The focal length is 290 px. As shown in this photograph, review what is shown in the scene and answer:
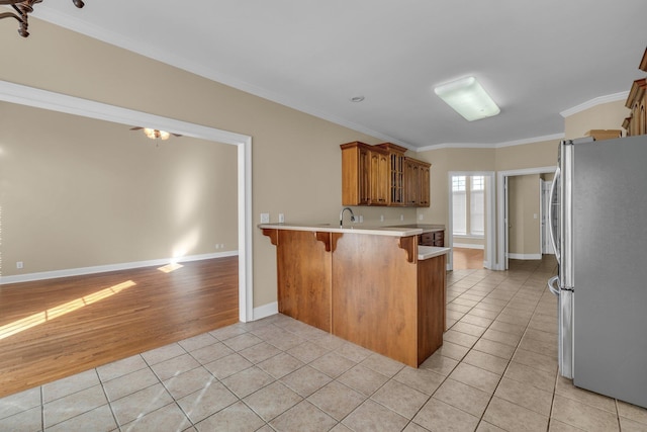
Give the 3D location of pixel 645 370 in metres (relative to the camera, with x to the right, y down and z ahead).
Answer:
(1.99, 0.96, 1.76)

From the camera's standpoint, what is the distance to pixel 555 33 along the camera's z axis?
2336 millimetres

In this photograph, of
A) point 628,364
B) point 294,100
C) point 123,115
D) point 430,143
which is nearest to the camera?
point 628,364

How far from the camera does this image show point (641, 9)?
205 centimetres

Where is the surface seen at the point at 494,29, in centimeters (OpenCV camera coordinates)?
(136, -148, 227)

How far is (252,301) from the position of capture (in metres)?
3.29

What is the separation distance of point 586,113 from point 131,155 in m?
8.08

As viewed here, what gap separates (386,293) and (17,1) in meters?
2.71

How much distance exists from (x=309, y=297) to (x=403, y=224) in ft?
11.7

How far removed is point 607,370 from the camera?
6.20 feet

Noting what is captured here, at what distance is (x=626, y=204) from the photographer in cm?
181

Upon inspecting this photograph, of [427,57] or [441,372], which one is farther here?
[427,57]

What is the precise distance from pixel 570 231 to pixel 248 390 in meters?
2.53

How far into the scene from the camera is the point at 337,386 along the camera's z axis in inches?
80.7

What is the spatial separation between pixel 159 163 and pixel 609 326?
25.1 feet

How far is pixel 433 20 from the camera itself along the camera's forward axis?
2.16 metres

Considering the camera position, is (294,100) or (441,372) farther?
(294,100)

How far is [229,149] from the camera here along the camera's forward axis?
785 centimetres

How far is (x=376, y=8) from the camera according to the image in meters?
2.04

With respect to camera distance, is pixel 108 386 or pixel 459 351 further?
pixel 459 351

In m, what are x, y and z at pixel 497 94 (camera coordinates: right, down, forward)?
(2.17, -1.51, 3.55)

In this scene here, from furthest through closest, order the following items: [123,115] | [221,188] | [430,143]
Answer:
[221,188] > [430,143] > [123,115]

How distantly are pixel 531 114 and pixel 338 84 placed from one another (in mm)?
3127
